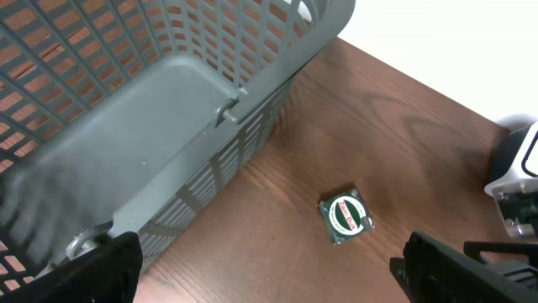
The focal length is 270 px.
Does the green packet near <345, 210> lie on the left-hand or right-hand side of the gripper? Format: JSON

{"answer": "right"}

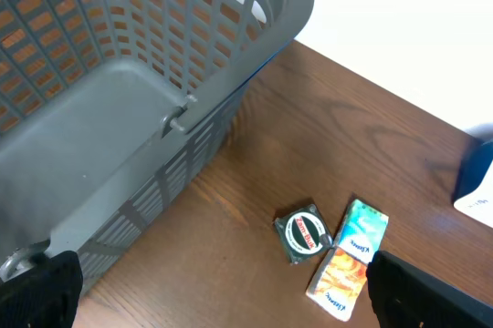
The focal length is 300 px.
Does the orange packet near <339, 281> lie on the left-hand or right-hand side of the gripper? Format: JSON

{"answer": "right"}

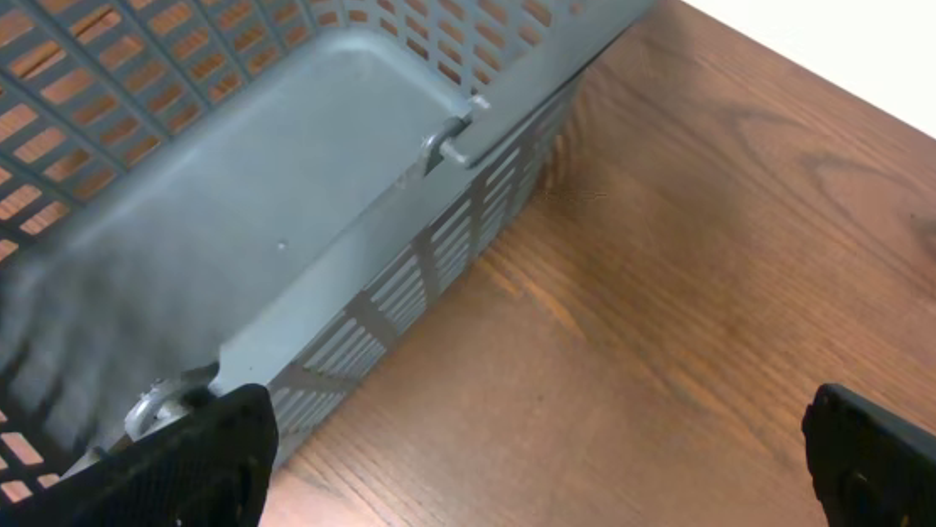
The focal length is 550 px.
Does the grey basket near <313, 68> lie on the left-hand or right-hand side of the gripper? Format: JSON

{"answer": "left"}

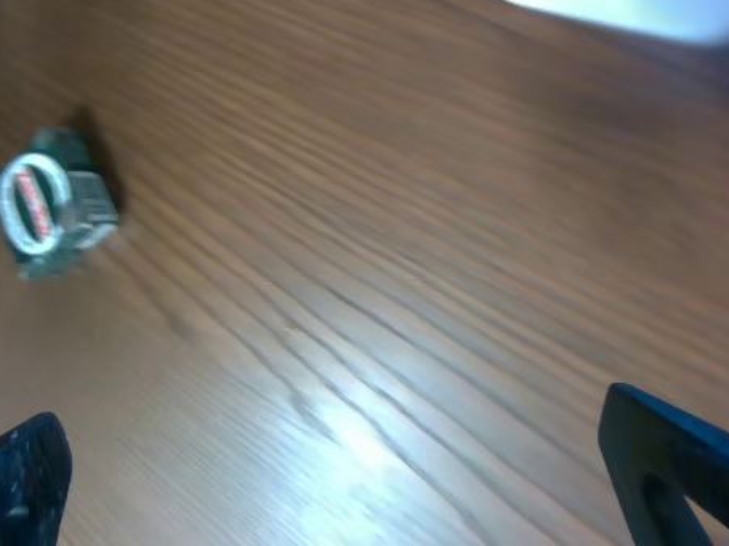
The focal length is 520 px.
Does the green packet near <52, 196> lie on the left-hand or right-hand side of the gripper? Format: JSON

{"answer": "left"}

